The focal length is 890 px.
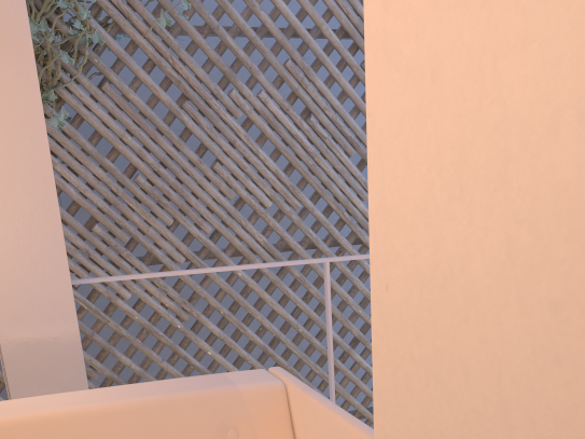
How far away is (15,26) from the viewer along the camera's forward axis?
69.9 inches

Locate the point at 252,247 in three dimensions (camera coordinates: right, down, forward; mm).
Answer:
(-161, 119, 3720)

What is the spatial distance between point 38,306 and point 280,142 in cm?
204

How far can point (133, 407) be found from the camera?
1.50m

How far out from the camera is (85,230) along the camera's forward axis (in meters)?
3.43

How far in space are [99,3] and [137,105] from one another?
1.04 feet

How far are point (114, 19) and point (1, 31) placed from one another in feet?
5.68

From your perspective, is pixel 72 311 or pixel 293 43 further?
pixel 293 43

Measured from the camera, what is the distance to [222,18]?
196 inches

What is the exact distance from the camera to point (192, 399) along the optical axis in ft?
5.02

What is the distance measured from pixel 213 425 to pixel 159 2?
2277mm

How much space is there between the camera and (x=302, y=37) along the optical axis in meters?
3.77

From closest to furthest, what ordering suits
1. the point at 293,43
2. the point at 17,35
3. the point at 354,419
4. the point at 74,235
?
the point at 354,419, the point at 17,35, the point at 74,235, the point at 293,43

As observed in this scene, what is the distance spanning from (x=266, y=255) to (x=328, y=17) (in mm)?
913

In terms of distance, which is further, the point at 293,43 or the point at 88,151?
the point at 293,43

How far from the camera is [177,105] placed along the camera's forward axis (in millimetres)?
3567

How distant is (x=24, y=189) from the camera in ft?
5.87

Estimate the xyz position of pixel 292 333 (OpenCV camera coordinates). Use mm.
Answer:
(-12, 635, 5195)

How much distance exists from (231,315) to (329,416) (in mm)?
2308

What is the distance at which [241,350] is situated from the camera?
3.72 meters

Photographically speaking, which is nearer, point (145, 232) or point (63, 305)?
point (63, 305)

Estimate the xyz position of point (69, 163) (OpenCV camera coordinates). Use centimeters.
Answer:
(-77, -16, 340)

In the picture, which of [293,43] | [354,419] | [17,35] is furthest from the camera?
[293,43]
